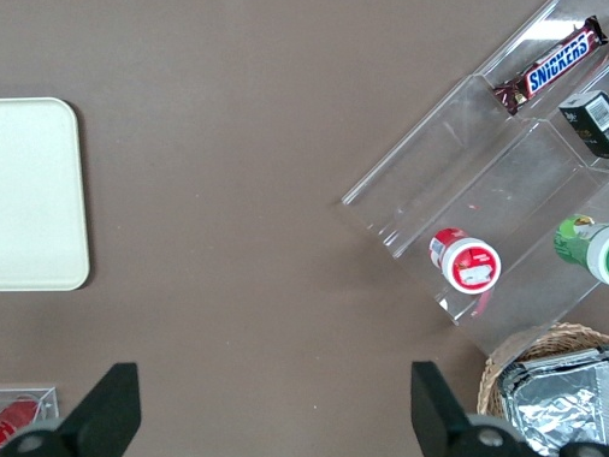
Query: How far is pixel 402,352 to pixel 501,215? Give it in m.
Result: It comes to 0.226m.
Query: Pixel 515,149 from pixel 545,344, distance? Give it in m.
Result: About 0.246m apart.
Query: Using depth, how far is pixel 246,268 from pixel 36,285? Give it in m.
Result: I get 0.285m.
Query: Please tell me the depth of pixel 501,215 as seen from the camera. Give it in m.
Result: Pixel 501,215 sits about 0.614m away.
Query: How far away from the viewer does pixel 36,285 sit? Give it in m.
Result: Close to 0.657m.
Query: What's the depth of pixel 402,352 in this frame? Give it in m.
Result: Roughly 0.660m.
